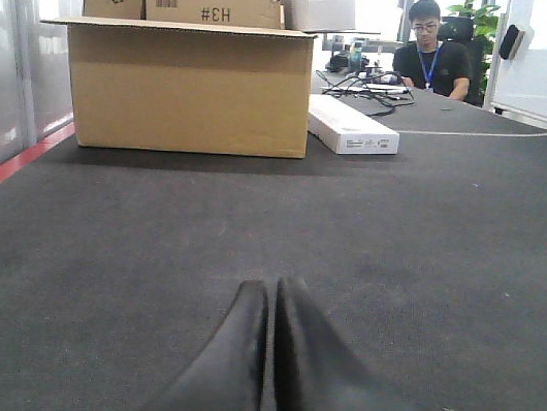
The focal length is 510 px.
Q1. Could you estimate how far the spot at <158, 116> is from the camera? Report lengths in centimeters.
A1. 98.4 cm

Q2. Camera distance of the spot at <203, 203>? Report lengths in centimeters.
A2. 75.0 cm

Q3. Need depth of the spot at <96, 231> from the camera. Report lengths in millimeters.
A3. 634 mm

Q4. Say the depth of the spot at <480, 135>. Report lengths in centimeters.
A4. 136.5 cm

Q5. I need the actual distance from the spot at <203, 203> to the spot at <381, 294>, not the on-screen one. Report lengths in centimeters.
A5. 32.4 cm

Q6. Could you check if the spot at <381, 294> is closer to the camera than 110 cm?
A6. yes

